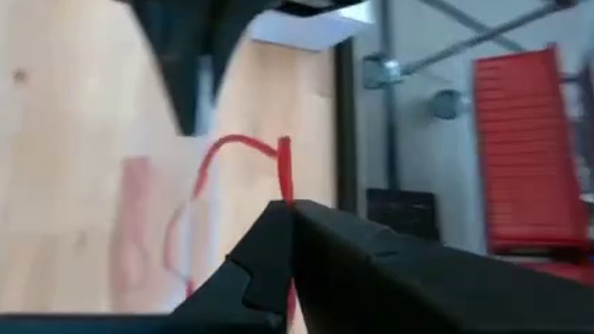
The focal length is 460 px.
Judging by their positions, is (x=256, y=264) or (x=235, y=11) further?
(x=235, y=11)

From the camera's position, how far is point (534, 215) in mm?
1228

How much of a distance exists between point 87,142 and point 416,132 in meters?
1.60

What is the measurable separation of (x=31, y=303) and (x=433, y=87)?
73.01 inches

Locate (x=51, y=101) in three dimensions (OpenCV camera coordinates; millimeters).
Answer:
(-191, -50, 330)

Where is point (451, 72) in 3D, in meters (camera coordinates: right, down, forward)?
(0.511, -0.320, 1.575)

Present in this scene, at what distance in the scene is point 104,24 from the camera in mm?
368

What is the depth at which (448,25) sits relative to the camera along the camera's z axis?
2142mm

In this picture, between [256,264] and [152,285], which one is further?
[152,285]

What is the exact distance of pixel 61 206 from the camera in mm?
322

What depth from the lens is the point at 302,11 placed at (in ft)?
0.91

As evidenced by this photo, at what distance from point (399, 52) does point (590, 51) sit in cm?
79.2

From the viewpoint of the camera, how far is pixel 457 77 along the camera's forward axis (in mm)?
1464

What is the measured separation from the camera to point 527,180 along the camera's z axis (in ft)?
4.12

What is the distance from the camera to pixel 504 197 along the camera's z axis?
4.159 ft

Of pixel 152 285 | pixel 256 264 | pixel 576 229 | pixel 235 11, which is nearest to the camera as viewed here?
pixel 256 264

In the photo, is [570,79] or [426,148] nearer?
[570,79]

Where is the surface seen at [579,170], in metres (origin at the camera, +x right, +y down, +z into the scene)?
(0.693, 0.006, 1.211)

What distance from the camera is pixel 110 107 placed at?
35.9 centimetres

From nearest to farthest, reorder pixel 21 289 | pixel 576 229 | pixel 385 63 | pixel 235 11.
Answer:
1. pixel 235 11
2. pixel 21 289
3. pixel 576 229
4. pixel 385 63

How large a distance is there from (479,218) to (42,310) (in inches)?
46.35

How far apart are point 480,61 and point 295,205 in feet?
4.67

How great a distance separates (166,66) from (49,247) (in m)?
0.19
